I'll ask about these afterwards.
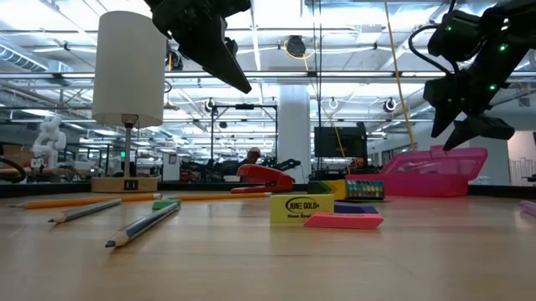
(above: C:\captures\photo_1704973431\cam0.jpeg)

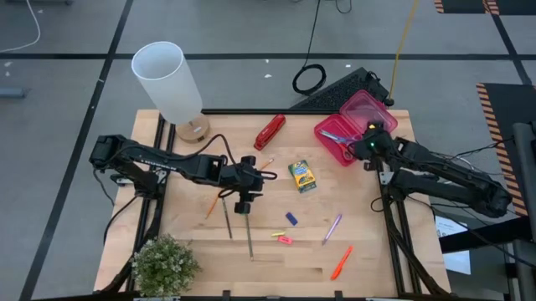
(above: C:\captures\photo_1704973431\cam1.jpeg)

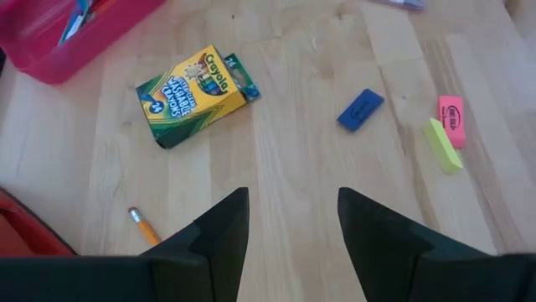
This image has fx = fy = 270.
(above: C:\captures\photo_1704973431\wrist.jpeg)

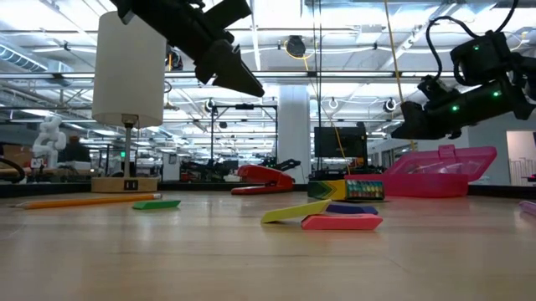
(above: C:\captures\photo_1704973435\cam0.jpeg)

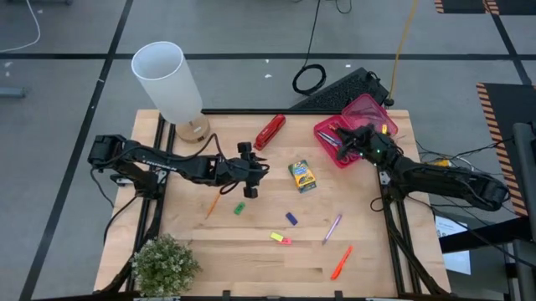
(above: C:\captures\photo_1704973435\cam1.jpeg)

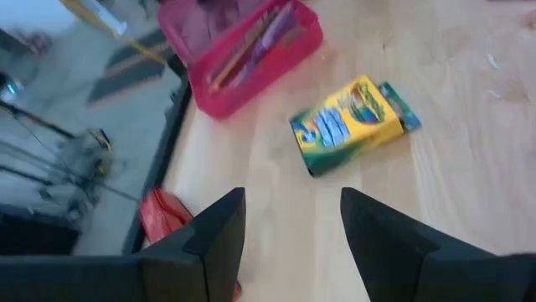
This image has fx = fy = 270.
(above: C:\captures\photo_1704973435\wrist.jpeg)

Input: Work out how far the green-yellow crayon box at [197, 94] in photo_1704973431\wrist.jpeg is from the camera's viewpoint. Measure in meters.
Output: about 0.269 m
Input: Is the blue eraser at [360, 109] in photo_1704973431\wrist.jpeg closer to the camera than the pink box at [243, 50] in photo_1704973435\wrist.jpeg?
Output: yes
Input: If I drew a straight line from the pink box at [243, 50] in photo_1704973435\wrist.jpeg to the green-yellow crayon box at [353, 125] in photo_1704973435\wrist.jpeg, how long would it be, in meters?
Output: about 0.267 m
